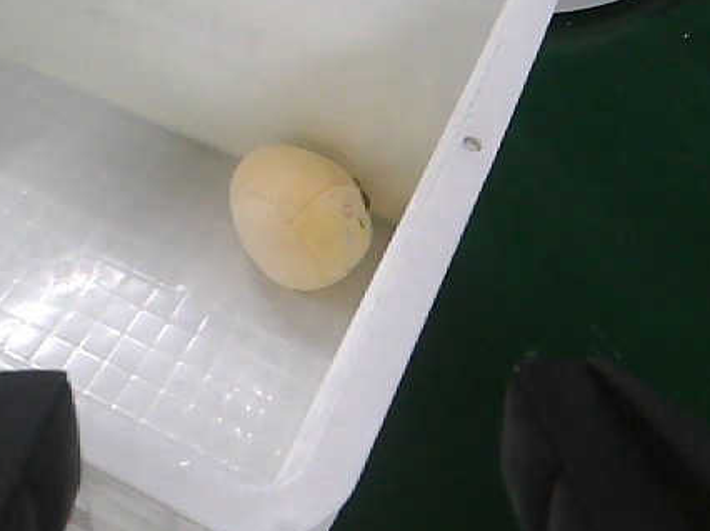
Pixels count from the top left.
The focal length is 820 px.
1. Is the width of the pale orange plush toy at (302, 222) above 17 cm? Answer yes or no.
No.
